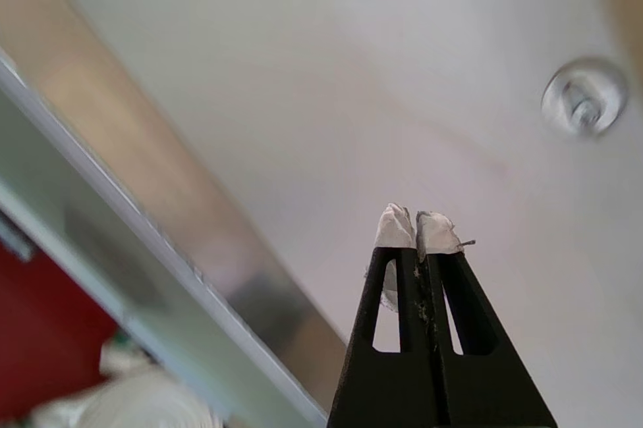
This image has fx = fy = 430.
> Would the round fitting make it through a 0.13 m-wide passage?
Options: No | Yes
Yes
